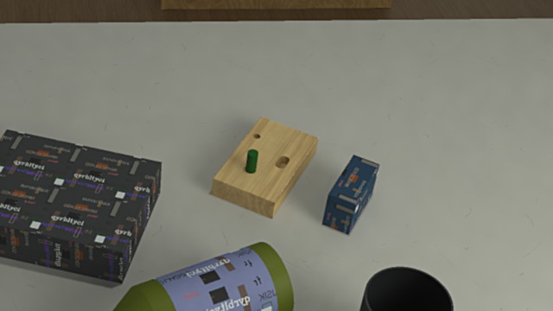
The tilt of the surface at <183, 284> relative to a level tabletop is 3 degrees.
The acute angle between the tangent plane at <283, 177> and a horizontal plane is 1 degree.
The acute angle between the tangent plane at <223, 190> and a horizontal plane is 90 degrees.
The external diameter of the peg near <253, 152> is 10 millimeters.
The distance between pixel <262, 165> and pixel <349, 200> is 98 millimeters.
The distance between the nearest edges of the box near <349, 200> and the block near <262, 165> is 43 millimeters.
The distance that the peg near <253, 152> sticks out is 22 millimeters.
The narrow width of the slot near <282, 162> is 10 millimeters.
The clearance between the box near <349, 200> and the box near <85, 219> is 153 millimeters.
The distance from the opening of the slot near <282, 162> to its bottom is 10 millimeters.
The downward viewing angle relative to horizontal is 40 degrees.
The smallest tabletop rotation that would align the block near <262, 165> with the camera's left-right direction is 66 degrees.
